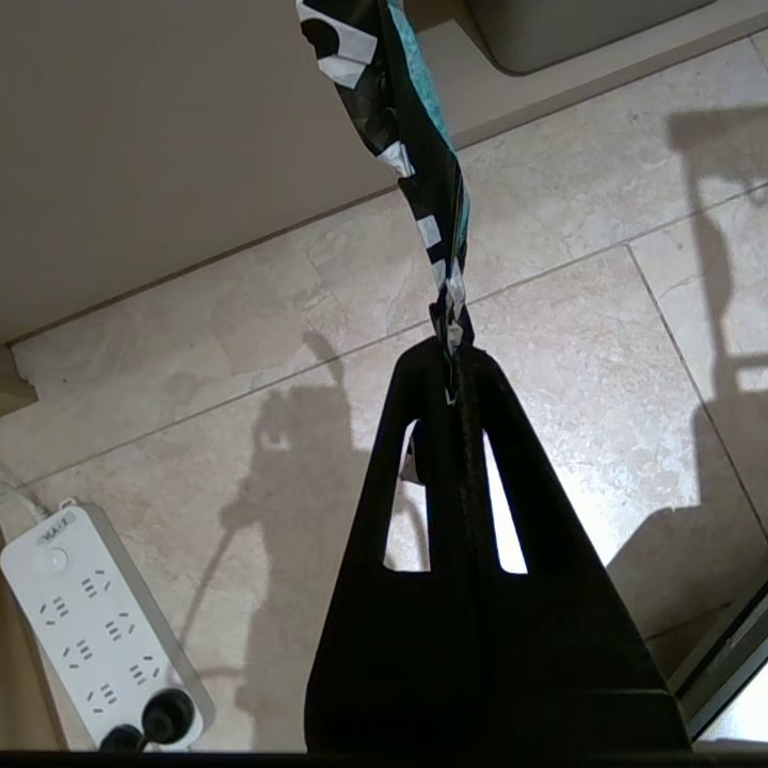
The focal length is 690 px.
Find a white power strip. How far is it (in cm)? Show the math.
Position in the image: (102, 630)
Edge pixels: (54, 665), (158, 607)
Apparent span = √((158 - 54)² + (665 - 607)²) = 119 px
Real span ≈ 9.3 cm
Depth = focal length · real span / apparent span = 690 · 9.3 / 119 = 53.9 cm
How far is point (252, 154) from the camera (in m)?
0.486
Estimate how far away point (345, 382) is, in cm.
61.9
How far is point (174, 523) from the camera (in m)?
0.607
